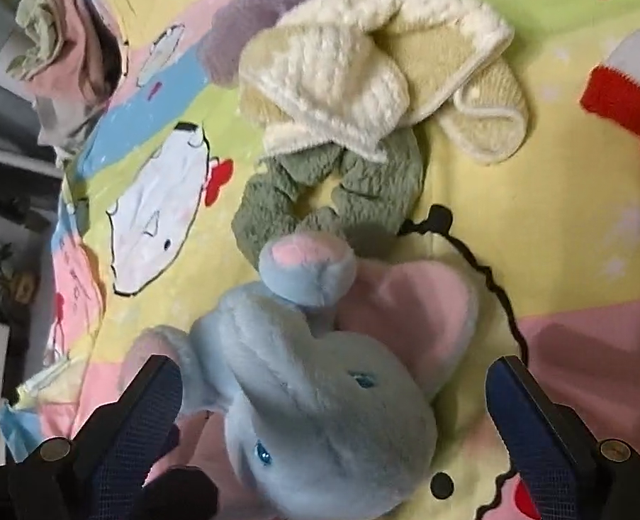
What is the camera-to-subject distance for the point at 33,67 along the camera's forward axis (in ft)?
1.938

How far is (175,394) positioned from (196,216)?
213mm

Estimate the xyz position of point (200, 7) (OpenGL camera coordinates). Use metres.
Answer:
(-0.157, 0.322, -0.482)

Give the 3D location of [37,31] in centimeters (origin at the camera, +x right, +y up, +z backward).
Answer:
(-50.0, 39.1, -57.3)

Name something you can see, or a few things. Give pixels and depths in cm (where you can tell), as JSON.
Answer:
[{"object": "blue plush elephant", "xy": [323, 394], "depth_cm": 11.1}, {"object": "green scrunchie", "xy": [330, 196]}]

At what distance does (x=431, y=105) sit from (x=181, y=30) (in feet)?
1.518

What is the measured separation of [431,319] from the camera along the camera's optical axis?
5.59 inches

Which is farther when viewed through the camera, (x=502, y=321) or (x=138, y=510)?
(x=502, y=321)

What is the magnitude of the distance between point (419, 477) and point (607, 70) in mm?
144

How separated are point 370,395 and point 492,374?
0.034 meters

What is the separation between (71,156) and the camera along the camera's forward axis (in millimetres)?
711

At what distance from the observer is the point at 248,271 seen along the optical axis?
0.242 m

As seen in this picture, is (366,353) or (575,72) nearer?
(366,353)

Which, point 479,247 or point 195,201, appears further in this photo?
point 195,201

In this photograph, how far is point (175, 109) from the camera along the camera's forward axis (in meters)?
0.403

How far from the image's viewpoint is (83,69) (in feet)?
1.918

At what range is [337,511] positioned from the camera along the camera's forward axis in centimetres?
11.5

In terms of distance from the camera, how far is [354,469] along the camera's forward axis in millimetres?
110
